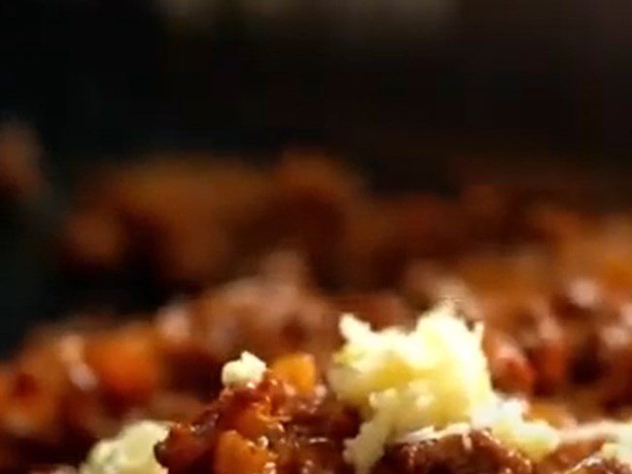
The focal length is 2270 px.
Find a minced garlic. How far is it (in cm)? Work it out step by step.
Location: (424, 387)
Edges: (333, 364), (554, 430)
Size in the image = sqrt((554 - 333)**2 + (430 - 364)**2) = 231 px
Physical size ~ 2.0 cm
Distance = focal length * physical size / size in the image = 2270 * 2.0 / 231 = 19.7 cm
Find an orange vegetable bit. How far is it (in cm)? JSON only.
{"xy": [126, 364], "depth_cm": 24.9}
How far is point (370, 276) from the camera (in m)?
0.314
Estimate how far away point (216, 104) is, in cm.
33.2
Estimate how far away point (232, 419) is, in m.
0.194
